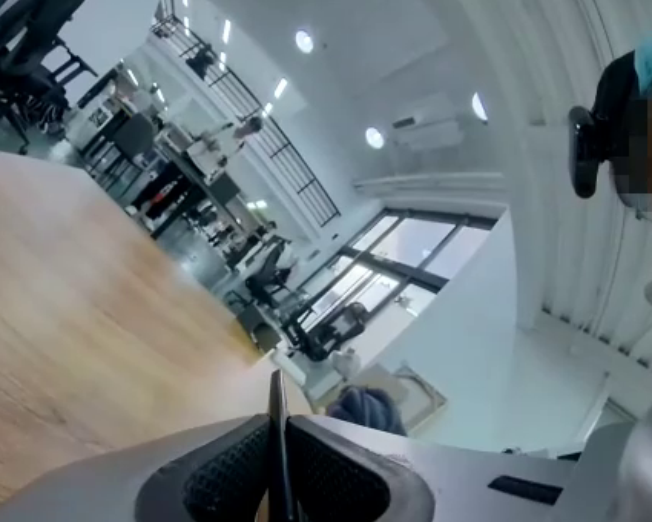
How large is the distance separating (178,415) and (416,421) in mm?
2548

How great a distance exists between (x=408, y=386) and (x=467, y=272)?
188.2 centimetres

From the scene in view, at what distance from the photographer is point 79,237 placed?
0.825ft

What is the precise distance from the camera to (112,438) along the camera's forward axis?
0.101 m

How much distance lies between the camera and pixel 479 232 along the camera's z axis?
427.4cm

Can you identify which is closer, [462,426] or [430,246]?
[462,426]

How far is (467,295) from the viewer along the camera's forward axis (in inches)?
119.00

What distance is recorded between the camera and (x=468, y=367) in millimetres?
2303

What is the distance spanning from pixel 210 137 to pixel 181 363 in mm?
2388

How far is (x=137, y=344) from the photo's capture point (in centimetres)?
22.1

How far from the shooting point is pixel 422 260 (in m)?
4.479

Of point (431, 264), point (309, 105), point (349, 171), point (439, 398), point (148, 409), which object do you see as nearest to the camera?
point (148, 409)

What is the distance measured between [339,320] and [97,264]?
99.57 inches

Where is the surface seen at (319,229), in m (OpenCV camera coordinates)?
(-0.168, -0.933, 6.961)

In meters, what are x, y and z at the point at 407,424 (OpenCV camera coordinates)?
(0.897, 1.591, 1.997)

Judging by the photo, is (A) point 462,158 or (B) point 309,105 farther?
(B) point 309,105

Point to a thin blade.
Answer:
(278, 449)

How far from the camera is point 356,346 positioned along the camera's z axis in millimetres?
3738
